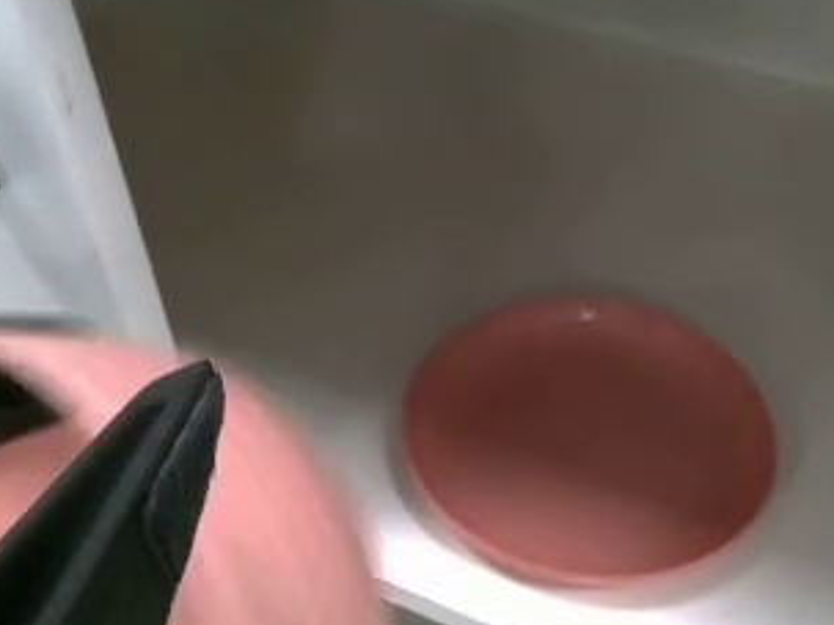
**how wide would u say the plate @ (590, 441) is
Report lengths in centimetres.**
15.7

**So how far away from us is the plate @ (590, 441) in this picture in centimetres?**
37.7

